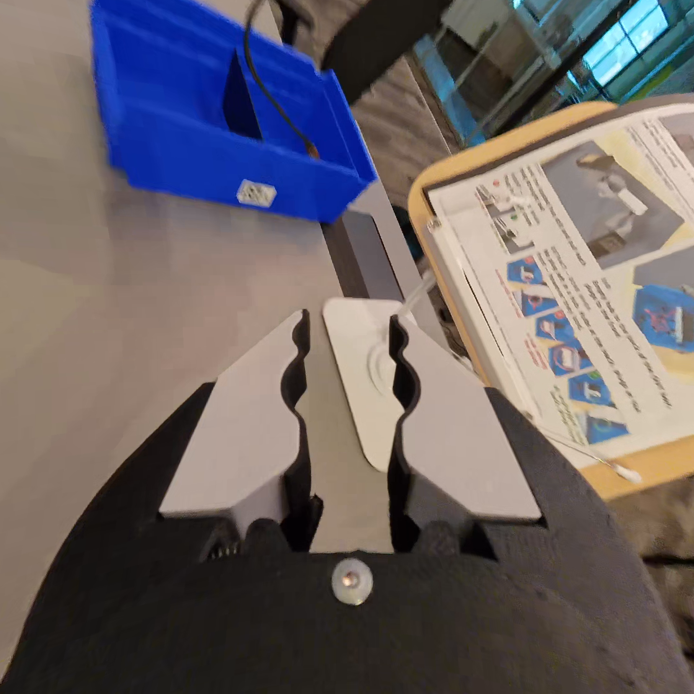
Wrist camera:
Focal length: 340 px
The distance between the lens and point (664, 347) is 27 centimetres.
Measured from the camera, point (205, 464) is 7 centimetres away.
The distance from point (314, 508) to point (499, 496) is 30 centimetres.
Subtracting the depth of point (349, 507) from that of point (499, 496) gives -28 centimetres.
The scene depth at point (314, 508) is 33 centimetres.
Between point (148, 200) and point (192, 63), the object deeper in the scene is point (192, 63).
